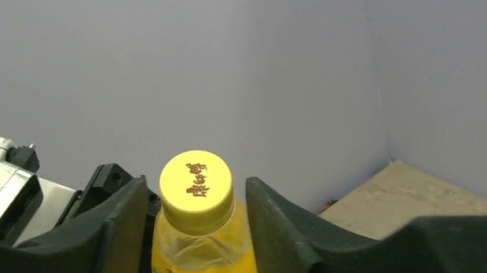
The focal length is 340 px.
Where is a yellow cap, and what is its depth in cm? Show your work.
Position in the image: (196, 177)
Endpoints: (193, 150), (200, 235)
Apparent size = √((200 − 193)² + (235 − 150)²) = 85 px
Physical size ≈ 3.4 cm
Depth = focal length × physical size / apparent size = 340 × 3.4 / 85 = 13.6 cm
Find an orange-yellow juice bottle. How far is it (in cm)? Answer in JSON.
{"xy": [203, 258], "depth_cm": 14.3}
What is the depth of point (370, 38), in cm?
78.3
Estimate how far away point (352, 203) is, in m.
0.82
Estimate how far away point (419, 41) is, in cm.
68.3
